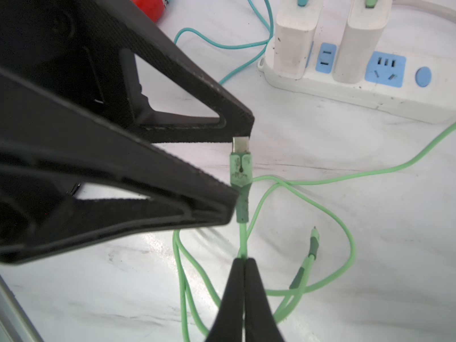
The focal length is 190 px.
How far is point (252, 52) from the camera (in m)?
0.246
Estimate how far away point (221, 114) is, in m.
0.086
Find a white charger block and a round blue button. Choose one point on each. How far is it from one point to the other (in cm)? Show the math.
White charger block: at (296, 20), depth ~ 14.8 cm
Round blue button: at (424, 75), depth ~ 18.2 cm
Difference in the image plane ~ 13.3 cm
Depth difference = 18.2 - 14.8 = 3.4 cm
Straight-line distance = sqrt(difference in the image plane**2 + depth difference**2) = sqrt(13.3**2 + 3.4**2) = 13.7 cm
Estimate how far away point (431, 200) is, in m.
0.184
